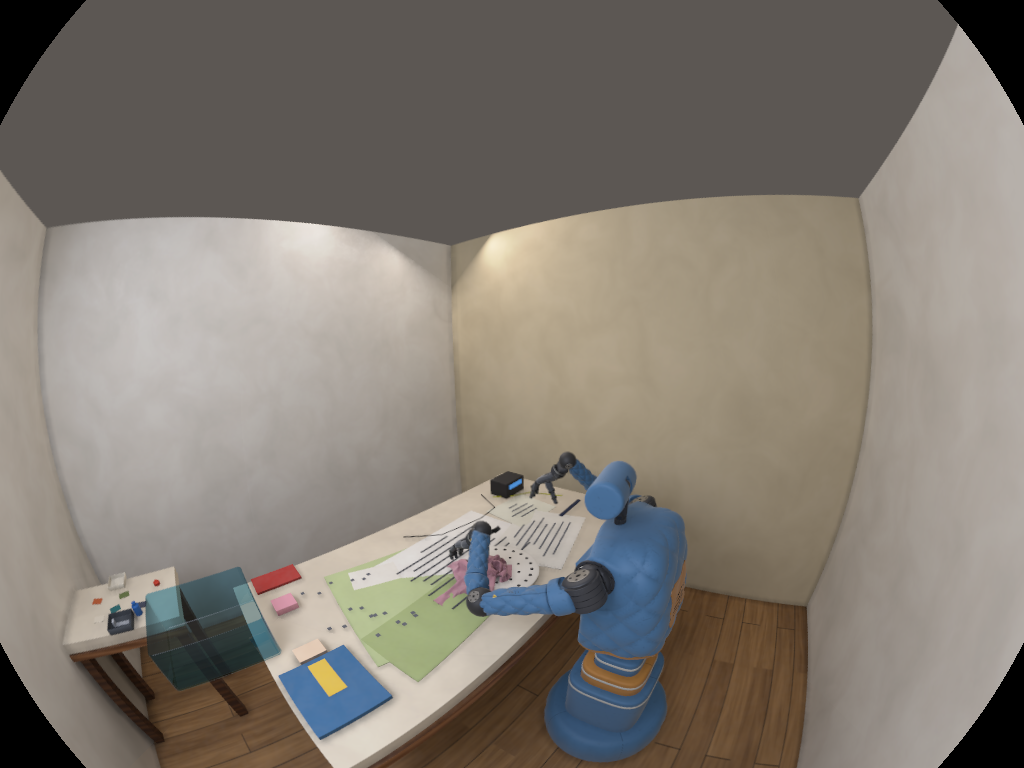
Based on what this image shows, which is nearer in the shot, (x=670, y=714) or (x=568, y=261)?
(x=670, y=714)

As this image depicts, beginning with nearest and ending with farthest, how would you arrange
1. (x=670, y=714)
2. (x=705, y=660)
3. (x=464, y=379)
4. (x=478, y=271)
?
(x=670, y=714), (x=705, y=660), (x=478, y=271), (x=464, y=379)

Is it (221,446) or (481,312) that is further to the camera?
(481,312)

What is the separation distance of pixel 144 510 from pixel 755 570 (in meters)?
3.792

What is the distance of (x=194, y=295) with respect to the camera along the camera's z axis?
4.374 ft

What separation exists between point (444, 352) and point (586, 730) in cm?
282.9

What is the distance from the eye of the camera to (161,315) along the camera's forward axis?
3.864ft

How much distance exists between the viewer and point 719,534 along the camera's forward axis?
5.931 ft

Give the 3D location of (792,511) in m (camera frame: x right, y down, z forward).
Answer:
(1.692, 0.769, 1.502)

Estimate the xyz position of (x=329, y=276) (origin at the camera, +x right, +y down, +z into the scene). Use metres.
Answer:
(-1.243, -0.732, 2.052)

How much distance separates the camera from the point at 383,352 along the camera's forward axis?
2470mm

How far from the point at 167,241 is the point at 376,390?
1823mm

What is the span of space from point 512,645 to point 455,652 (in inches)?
7.47

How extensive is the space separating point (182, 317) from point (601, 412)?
2694 mm

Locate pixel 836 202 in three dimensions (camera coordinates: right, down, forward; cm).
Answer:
(181.0, -101.2, 112.1)

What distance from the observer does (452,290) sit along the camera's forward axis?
296.1cm

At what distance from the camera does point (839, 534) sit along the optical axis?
1.260 m

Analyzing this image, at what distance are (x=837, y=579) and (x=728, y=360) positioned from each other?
148.7cm

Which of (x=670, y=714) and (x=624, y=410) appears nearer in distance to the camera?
(x=670, y=714)

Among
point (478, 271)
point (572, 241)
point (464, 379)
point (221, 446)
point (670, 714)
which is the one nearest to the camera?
point (670, 714)

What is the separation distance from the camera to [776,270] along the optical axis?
1.450 metres

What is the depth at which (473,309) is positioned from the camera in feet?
9.301

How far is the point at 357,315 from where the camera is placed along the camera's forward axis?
226.5 cm
